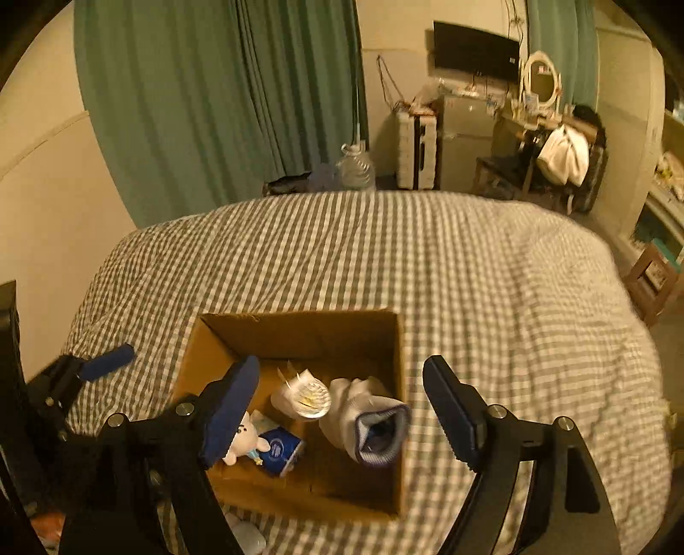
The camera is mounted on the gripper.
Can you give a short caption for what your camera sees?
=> Robot grippers over a box of items on a bed
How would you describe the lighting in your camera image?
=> The room is lit by dim, warm, yellowish light.
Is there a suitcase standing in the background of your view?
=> Yes, a light-coloured one.
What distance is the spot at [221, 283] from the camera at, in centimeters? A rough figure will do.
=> About 45 centimeters.
